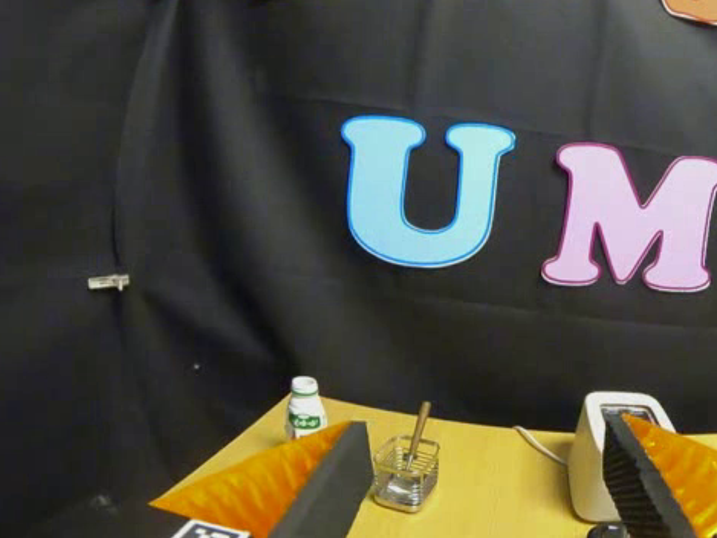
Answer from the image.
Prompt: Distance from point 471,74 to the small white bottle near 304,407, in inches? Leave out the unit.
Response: 29.4

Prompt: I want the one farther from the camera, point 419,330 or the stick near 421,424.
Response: point 419,330

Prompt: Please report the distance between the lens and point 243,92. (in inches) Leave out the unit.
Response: 38.7

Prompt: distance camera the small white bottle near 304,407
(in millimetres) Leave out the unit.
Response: 694

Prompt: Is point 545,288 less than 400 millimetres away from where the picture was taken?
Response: No.

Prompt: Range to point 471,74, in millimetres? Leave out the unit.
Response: 869

